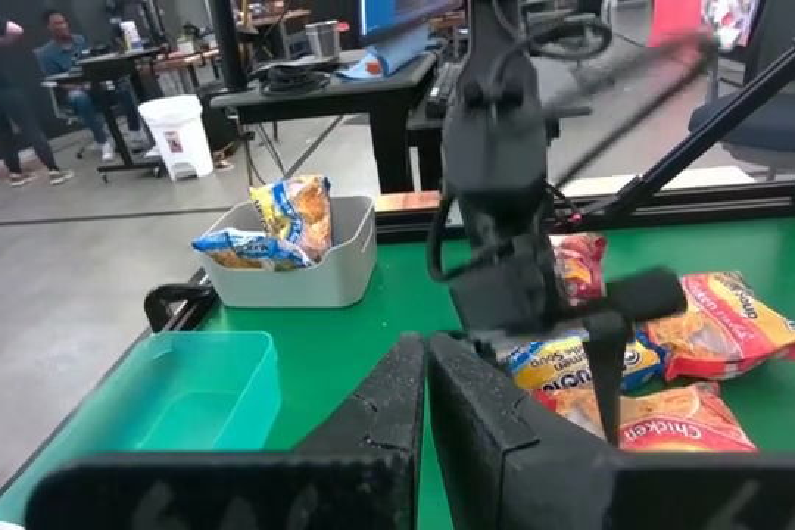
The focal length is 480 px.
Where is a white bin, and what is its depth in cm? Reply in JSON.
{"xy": [168, 112], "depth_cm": 357.4}
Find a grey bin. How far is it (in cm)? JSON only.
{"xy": [329, 284], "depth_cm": 51.3}
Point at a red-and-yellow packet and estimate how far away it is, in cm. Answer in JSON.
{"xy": [728, 333], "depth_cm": 36.2}
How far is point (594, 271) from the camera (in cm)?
47.4
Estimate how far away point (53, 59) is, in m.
3.83
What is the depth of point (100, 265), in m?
2.76
